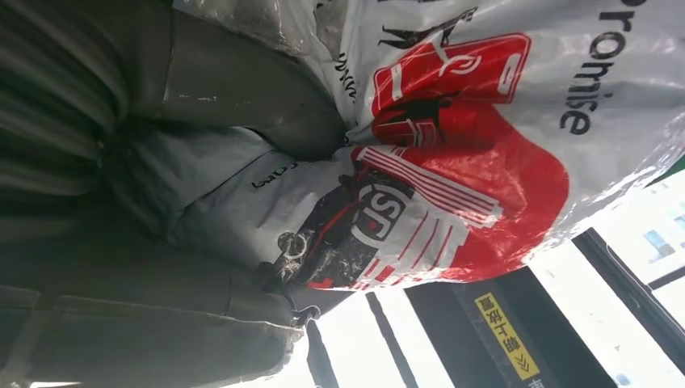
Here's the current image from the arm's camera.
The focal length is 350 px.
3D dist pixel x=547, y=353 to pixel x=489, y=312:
0.057 m
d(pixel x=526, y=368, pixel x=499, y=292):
0.068 m
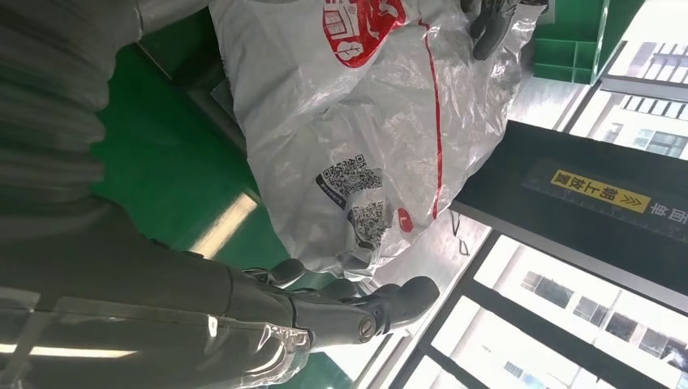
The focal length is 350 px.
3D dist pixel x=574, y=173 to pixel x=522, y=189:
0.048 m
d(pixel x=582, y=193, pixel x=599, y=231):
0.040 m
